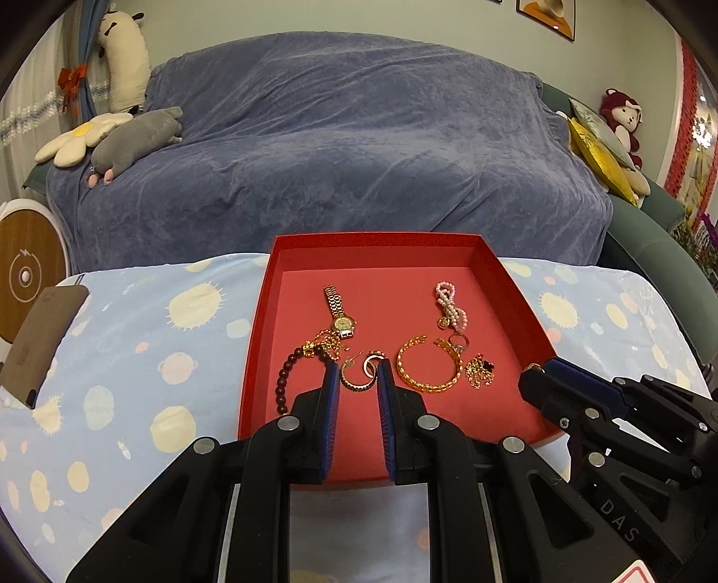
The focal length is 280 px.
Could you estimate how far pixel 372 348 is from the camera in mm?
249

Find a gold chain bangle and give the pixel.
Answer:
[428, 367]

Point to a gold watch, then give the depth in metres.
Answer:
[340, 314], 0.271 metres

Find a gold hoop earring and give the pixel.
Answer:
[356, 383]

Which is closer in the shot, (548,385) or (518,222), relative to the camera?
(548,385)

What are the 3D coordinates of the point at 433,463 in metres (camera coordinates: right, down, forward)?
(0.020, 0.044, 0.064)

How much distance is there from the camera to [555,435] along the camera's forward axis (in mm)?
173

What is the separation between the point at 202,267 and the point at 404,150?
0.647 meters

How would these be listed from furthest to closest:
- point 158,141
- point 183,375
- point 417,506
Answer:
point 158,141 → point 183,375 → point 417,506

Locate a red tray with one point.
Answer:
(258, 340)

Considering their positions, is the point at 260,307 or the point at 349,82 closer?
the point at 260,307

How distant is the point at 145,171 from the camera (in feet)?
2.035

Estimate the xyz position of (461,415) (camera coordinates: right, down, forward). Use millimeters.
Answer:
(83, 93, 203)

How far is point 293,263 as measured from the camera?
0.310 m

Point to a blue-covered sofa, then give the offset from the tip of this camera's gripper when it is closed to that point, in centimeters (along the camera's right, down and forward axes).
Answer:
(350, 148), offset (-2.8, -46.0, 56.1)

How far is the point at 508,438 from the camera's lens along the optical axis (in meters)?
0.067

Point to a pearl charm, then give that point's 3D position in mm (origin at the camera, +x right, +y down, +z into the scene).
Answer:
(451, 307), at (90, 6, 268)

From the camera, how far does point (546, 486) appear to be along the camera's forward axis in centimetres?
4.8

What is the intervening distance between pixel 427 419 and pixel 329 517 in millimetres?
134

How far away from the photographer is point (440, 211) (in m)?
0.727

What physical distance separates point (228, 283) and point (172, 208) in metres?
0.577

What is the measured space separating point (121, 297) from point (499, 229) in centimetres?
91.8

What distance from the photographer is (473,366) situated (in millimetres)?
235
